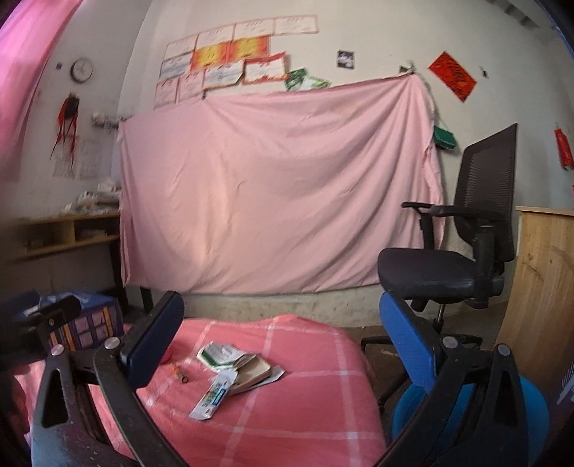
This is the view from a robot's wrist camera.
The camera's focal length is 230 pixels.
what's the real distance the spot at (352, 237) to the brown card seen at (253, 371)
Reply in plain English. From the spot at (352, 237) to the brown card seen at (253, 371) it is 947 mm.
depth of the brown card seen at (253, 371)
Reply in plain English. The distance from the camera to the brown card seen at (253, 371) comes out to 247 mm.
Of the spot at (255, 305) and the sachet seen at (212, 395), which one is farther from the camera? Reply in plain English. Ranking the sachet seen at (212, 395) and the spot at (255, 305) by depth, the farther comes out as the spot at (255, 305).
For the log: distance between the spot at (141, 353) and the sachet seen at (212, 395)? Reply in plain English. Straight-line distance, the spot at (141, 353) to the sachet seen at (212, 395): 191 mm.
